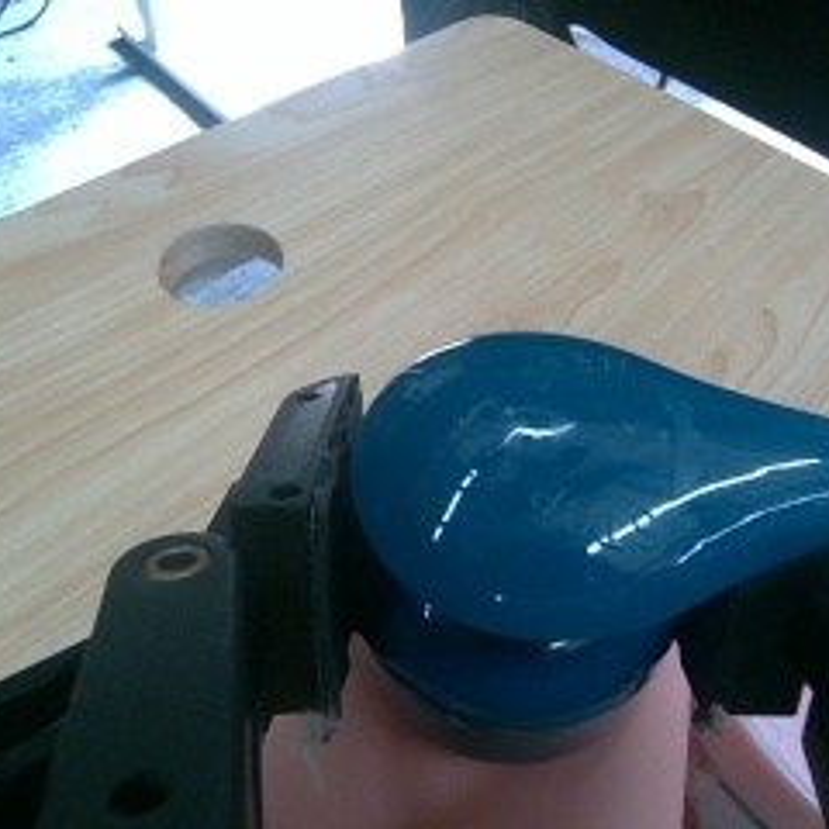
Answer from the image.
What gripper opening do I need for the blue cap in cm?
Answer:
5.0 cm
